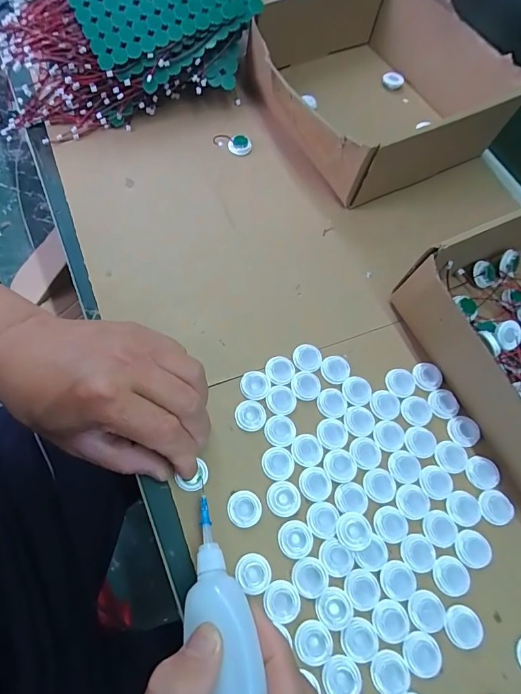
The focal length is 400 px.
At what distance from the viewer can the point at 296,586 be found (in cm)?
25.8

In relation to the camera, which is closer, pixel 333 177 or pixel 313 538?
pixel 313 538

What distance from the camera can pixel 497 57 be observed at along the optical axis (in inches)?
15.36

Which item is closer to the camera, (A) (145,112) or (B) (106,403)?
(B) (106,403)

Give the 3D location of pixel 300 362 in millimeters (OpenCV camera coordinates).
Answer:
(29, 12, 318)

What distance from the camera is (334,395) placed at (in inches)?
12.24

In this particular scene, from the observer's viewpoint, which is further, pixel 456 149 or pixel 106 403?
pixel 456 149

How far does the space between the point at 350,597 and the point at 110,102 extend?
46.0 centimetres

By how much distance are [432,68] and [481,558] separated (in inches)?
18.28

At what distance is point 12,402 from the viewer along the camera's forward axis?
231 mm

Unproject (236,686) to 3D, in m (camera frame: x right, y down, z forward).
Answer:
(-0.013, 0.161, 0.189)

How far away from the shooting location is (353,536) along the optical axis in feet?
0.887

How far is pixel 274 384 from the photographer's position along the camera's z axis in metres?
0.308

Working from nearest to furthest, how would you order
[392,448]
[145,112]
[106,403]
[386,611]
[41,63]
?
[106,403]
[386,611]
[392,448]
[41,63]
[145,112]

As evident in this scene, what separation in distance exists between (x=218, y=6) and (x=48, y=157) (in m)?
0.213

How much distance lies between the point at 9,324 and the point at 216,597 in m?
0.207

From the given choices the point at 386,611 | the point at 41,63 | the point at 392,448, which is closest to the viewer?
the point at 386,611

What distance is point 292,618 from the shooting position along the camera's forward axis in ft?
0.823

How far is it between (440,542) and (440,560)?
1.1 centimetres

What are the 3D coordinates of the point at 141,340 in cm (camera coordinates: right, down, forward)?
(-7.8, -0.4, 24.8)

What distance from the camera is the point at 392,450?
0.992ft

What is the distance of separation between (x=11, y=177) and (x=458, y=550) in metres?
1.488

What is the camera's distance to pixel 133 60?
13.90 inches
